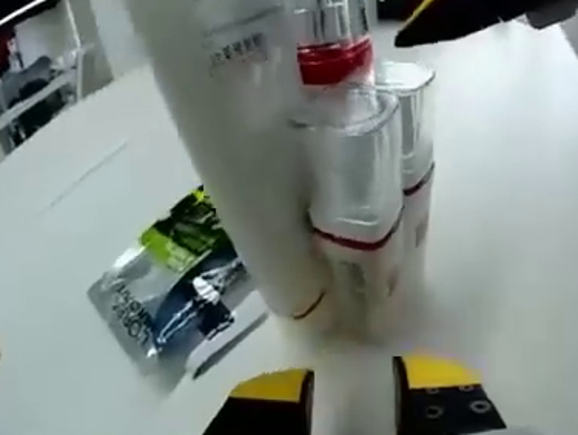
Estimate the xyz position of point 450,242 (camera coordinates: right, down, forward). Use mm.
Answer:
(104, 17, 192)

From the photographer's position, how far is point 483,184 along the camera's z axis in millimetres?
224

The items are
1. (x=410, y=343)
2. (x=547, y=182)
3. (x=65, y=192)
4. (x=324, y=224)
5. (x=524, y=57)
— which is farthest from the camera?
(x=524, y=57)

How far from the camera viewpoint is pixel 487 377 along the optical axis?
0.125m

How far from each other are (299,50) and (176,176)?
0.804 ft

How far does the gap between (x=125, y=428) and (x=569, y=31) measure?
1844 mm

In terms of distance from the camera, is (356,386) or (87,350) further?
(87,350)

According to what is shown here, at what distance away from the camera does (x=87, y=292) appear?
227mm

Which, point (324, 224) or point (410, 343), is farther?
point (410, 343)

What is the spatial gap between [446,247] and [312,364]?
0.363ft

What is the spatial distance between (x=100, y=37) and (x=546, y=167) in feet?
9.317

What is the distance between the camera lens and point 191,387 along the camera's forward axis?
0.517 feet

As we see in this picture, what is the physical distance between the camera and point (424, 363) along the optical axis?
91mm

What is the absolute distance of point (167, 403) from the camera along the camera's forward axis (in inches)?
6.00

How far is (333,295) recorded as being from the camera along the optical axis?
139 mm

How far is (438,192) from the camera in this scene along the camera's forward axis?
229 mm

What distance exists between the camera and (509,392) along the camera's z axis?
0.115m

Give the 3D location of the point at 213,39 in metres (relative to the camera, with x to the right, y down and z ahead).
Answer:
(-0.020, -0.043, 0.070)

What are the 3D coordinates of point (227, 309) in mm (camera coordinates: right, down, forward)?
(-38, 55, 190)

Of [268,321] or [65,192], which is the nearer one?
[268,321]

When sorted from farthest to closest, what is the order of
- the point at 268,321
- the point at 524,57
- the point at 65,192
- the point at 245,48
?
the point at 524,57, the point at 65,192, the point at 268,321, the point at 245,48

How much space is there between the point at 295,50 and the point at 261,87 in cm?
2.3

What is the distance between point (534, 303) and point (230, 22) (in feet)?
0.649
